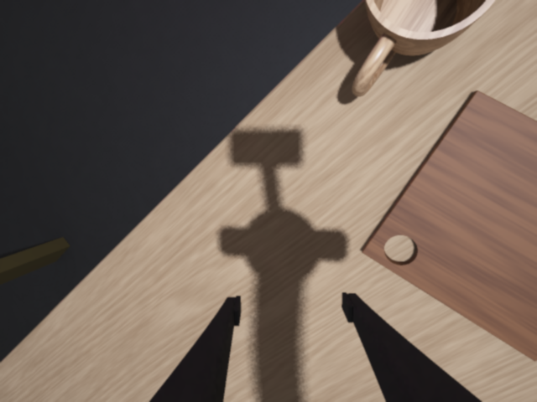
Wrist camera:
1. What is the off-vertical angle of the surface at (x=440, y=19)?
90 deg
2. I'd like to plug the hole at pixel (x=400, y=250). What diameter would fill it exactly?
2.7 centimeters
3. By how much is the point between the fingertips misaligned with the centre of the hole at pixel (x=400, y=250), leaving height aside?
6.4 centimeters
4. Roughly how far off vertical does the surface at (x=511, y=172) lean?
90 deg
